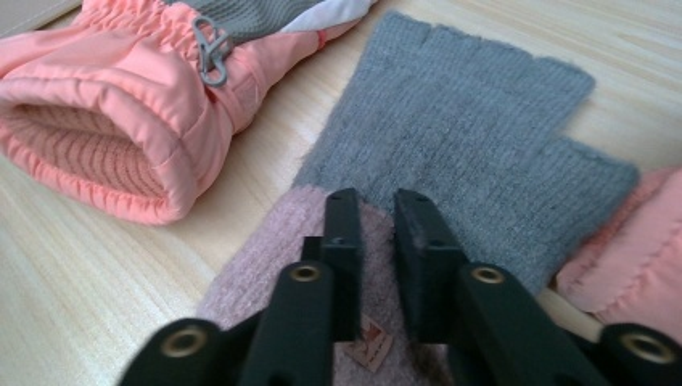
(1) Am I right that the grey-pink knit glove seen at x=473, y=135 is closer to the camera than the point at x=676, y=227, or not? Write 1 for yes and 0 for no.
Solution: 0
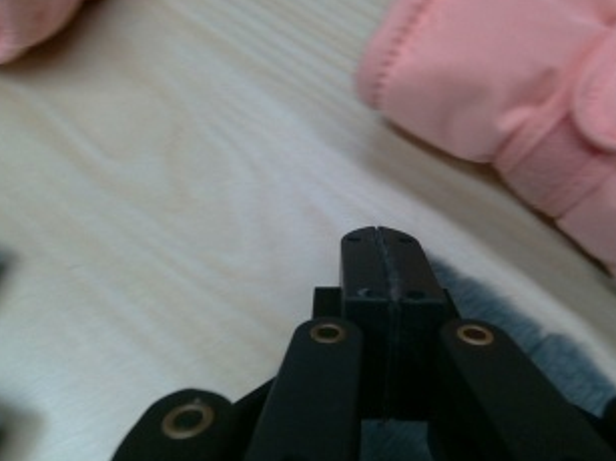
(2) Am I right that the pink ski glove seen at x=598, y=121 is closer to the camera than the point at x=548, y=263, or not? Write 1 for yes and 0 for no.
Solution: 1
